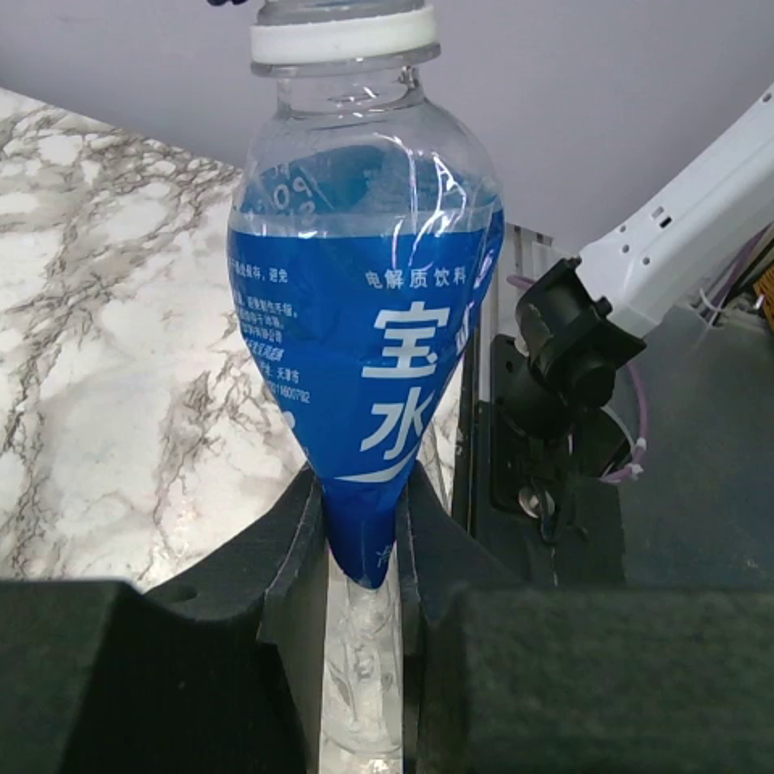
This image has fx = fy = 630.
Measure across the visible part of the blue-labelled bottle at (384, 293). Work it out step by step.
Real size ~ 4.5 cm
Opposite edges: (234, 293), (484, 293)
Size in pixels = 484 - 234 = 250 px
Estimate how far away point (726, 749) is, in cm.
2.9
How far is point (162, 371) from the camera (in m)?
0.483
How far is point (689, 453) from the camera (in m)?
0.594
